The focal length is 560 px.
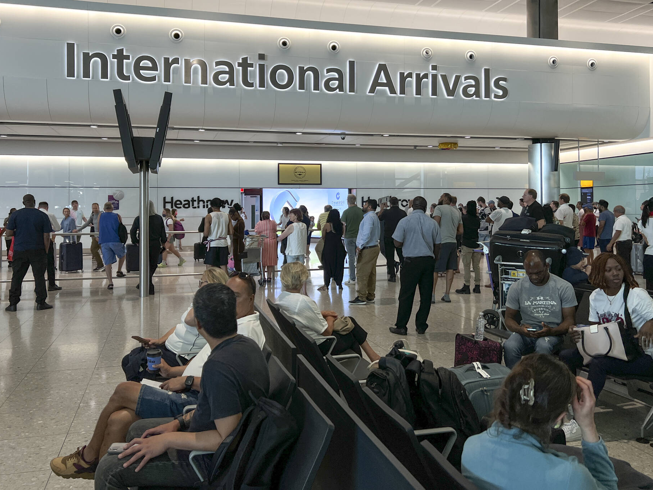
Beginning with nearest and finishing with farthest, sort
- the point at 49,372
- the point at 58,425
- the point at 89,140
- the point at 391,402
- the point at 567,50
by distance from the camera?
the point at 391,402 → the point at 58,425 → the point at 49,372 → the point at 567,50 → the point at 89,140

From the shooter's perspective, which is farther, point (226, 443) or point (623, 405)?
point (623, 405)

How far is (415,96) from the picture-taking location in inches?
576

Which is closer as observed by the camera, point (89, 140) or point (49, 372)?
point (49, 372)

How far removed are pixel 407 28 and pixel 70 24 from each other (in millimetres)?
9000

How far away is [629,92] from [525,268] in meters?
14.5

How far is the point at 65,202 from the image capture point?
19868 mm

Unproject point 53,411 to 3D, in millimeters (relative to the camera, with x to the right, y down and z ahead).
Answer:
(-2026, 1239, 4211)

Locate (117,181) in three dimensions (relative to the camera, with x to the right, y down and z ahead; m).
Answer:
(-7.49, -2.29, 20.31)

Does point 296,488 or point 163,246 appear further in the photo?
point 163,246

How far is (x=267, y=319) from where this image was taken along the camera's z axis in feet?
13.3

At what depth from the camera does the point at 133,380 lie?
12.7 ft

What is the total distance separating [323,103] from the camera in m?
14.2

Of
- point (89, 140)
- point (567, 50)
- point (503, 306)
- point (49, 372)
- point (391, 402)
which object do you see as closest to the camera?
point (391, 402)

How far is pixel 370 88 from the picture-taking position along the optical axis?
14.3 meters

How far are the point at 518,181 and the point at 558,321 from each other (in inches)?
822

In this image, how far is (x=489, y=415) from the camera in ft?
6.32

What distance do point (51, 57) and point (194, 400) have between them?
11597 millimetres

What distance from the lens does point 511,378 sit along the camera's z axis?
175 cm

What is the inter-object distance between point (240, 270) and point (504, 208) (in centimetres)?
538

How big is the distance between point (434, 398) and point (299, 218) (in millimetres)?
8796

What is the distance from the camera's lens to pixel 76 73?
1234 cm

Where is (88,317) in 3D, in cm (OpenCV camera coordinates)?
(-341, 103, 813)
